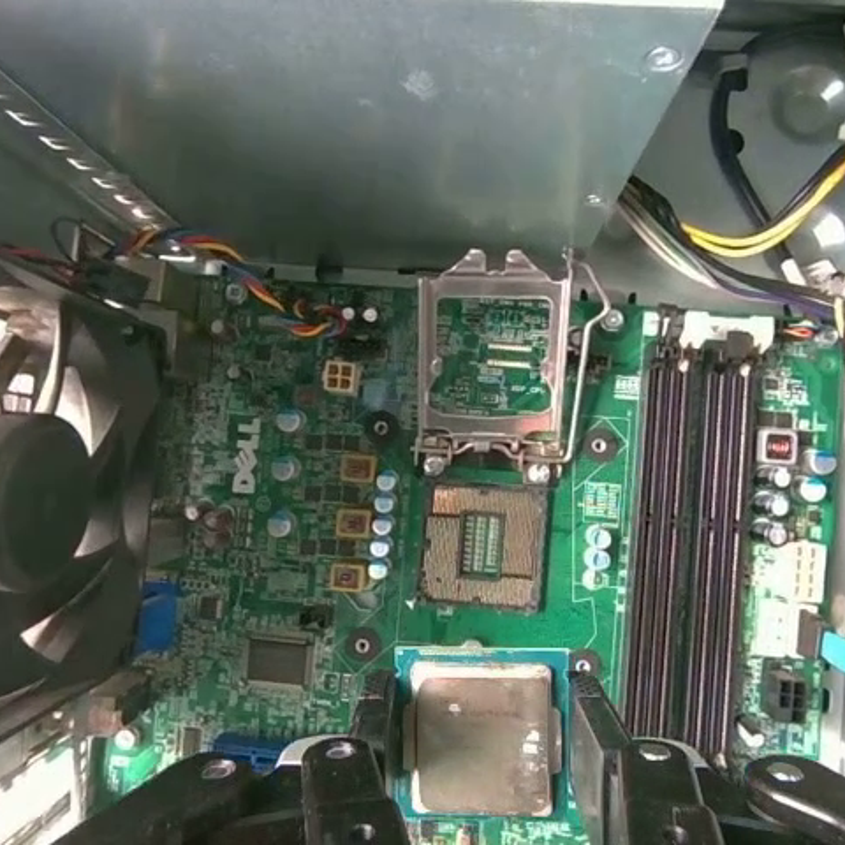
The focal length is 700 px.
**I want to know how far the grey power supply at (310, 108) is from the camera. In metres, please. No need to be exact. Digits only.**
0.14

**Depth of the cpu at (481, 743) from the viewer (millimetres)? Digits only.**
149

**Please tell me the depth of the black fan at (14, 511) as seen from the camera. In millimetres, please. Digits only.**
135

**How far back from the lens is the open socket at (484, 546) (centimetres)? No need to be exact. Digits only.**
24

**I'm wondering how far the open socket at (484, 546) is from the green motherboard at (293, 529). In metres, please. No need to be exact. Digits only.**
0.07

